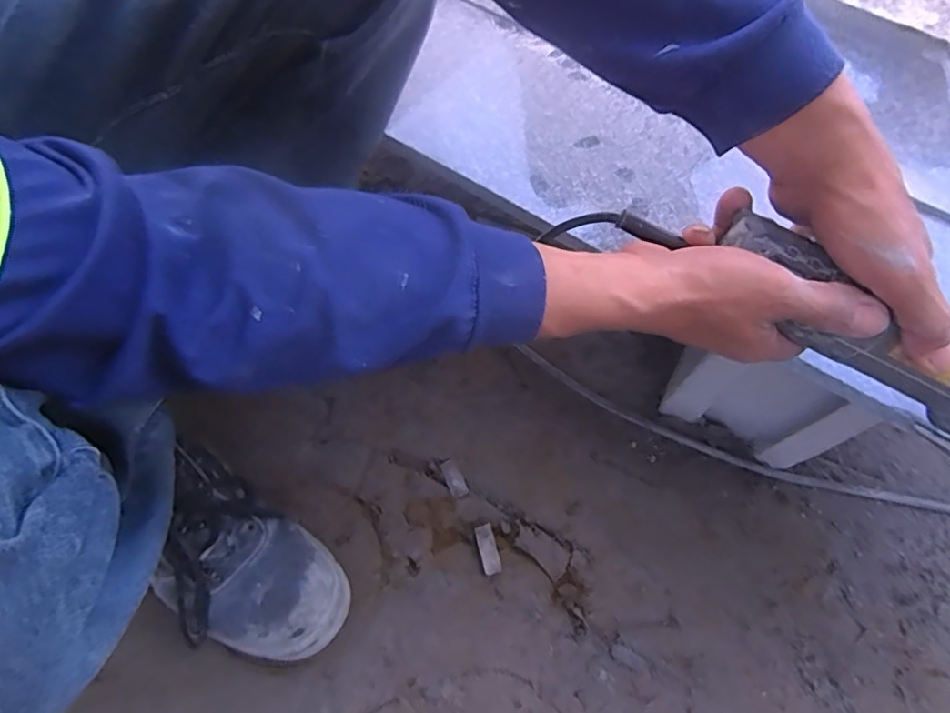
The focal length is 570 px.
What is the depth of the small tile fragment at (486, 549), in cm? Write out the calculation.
Edges: (481, 525), (494, 575)
Actual size ≈ 5.0 cm
Size in pixels = sqrt((494 - 481)^2 + (575 - 525)^2) = 52 px
Distance from the camera = focal length * actual size / size in pixels = 570 * 5.0 / 52 = 54.8 cm
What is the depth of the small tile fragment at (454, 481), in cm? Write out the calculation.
Edges: (444, 460), (463, 497)
Actual size ≈ 4.2 cm
Size in pixels = sqrt((463 - 444)^2 + (497 - 460)^2) = 42 px
Distance from the camera = focal length * actual size / size in pixels = 570 * 4.2 / 42 = 57.0 cm
